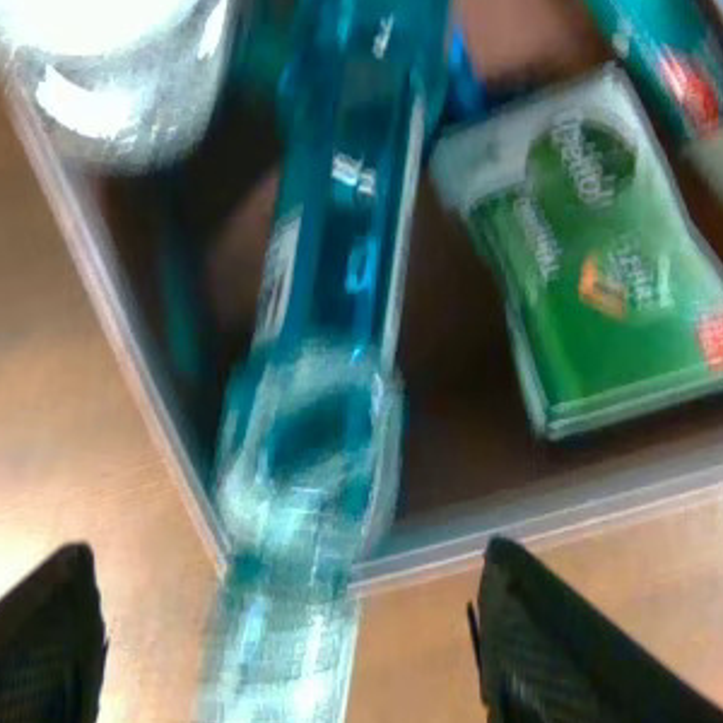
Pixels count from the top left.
[request] If someone slid the teal toothpaste tube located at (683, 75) over to the blue Listerine mouthwash bottle, would it travel up or down in the frame?
[reply] Down
[request] How should the green packet located at (639, 336) be displaced, using the camera's left/right, up/down and forward/back directions, so that it sits where the blue Listerine mouthwash bottle located at (312, 398) is? In mm, please. No need to be exact.
[reply] Left 82 mm; down 10 mm; back 48 mm
[request] Taking the blue Listerine mouthwash bottle as the fixed target, in which direction, right or left, must the teal toothpaste tube travel within the frame?
[reply] Left
[request] Does the green packet have a width smaller than 40 mm? Yes or no?
[reply] No
[request] Does moving the blue Listerine mouthwash bottle to where the teal toothpaste tube is mean moving it farther from the camera or closer to the camera?
[reply] Farther
